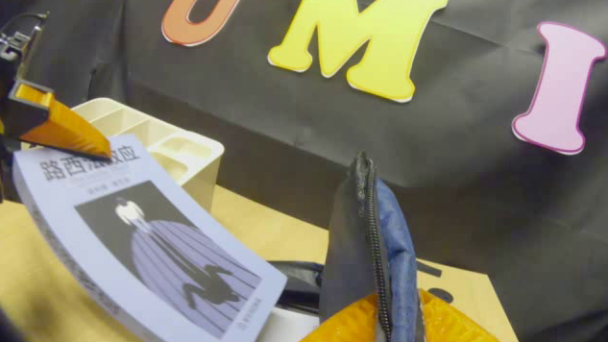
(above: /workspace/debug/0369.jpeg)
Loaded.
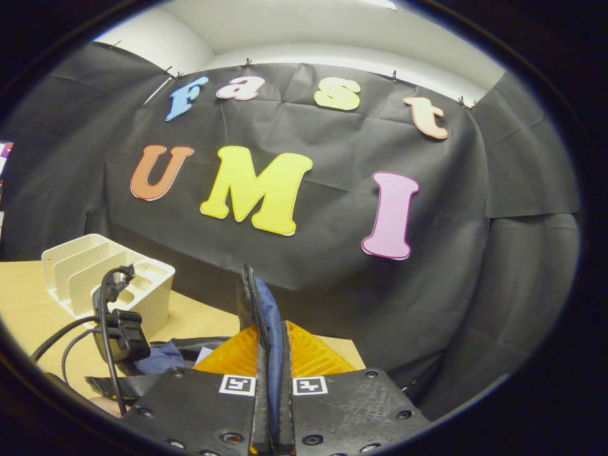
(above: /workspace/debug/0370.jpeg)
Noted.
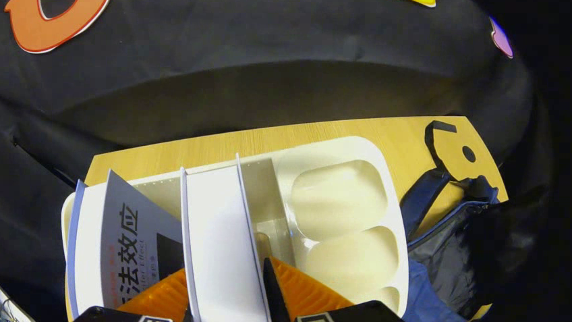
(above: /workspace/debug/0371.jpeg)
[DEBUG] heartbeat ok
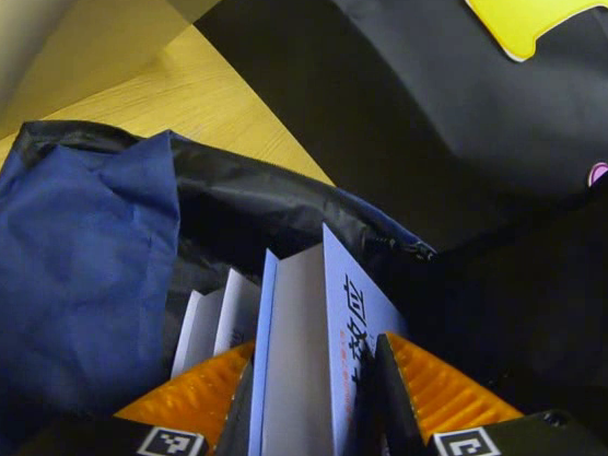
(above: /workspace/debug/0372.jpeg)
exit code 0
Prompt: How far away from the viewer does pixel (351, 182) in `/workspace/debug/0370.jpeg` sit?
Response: Maybe 693 millimetres.

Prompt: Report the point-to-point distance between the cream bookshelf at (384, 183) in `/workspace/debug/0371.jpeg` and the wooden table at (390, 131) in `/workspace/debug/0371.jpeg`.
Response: Best guess: 324 millimetres.

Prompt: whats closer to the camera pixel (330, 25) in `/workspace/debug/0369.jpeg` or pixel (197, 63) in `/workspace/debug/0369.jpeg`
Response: That's pixel (330, 25) in `/workspace/debug/0369.jpeg`.

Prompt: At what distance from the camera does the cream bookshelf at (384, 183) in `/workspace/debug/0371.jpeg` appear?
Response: About 188 millimetres from the camera.

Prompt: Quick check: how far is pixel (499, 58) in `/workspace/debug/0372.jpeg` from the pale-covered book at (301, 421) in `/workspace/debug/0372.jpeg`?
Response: Roughly 495 millimetres in a straight line.

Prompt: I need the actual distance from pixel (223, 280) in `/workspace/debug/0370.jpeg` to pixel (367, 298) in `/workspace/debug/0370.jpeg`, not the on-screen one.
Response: The distance is about 503 millimetres.

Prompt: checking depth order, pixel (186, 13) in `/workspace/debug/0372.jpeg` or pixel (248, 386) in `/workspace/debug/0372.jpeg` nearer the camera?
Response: Pixel (248, 386) in `/workspace/debug/0372.jpeg`, I think.

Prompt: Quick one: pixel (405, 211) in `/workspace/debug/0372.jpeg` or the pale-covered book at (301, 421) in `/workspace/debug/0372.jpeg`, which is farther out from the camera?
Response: The farther one is pixel (405, 211) in `/workspace/debug/0372.jpeg`.

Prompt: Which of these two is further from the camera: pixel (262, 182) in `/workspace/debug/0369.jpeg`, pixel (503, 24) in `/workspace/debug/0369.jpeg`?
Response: Pixel (262, 182) in `/workspace/debug/0369.jpeg` sits farther back.

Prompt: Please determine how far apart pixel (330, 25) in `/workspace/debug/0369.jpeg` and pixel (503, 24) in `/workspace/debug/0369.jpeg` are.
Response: roughly 395 millimetres

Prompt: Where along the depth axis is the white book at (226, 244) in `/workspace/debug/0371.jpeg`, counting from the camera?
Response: Roughly 100 millimetres.

